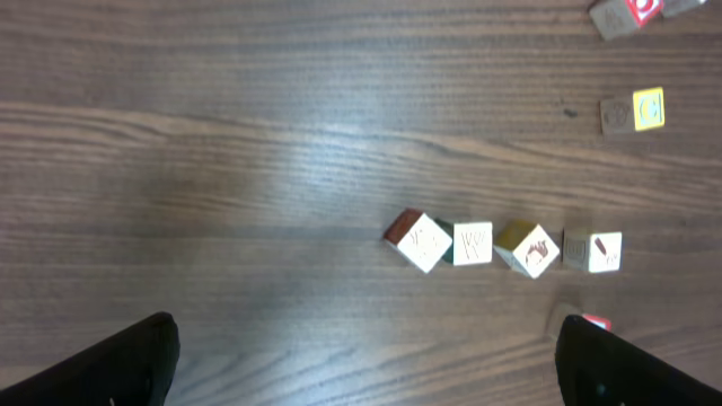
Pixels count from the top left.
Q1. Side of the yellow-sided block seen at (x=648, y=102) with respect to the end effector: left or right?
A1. Right, as far as I can tell.

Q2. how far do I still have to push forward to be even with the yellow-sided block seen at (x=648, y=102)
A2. Roughly 0.219 metres.

